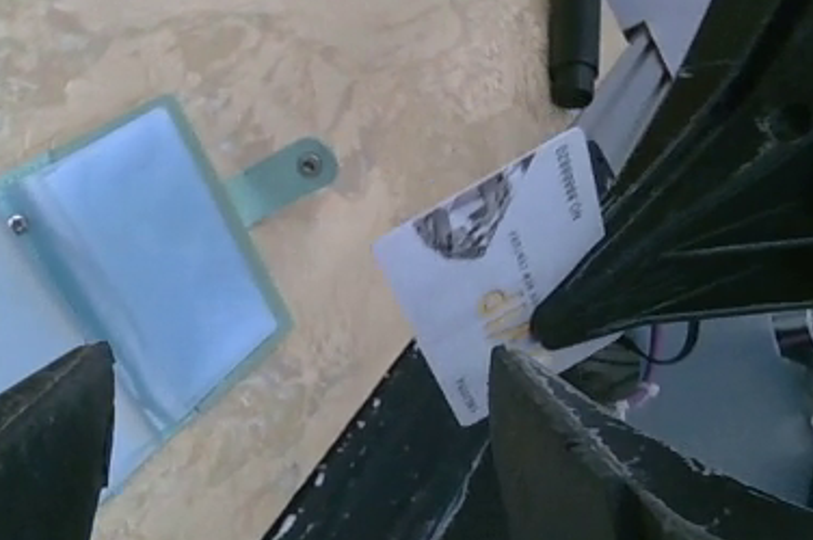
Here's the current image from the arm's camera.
The silver-grey card at x=494, y=273 stays where it is. Does the card holder at x=29, y=294 need to be moved left or right to reach it?
1) right
2) left
1)
Does a 10 cm forward stroke of the gripper carry the fingertips past the card holder at x=29, y=294?
1) Yes
2) No
1)
Moving the gripper 10 cm ahead, are its fingertips carried past the silver-grey card at x=494, y=273?
1) No
2) Yes
2)
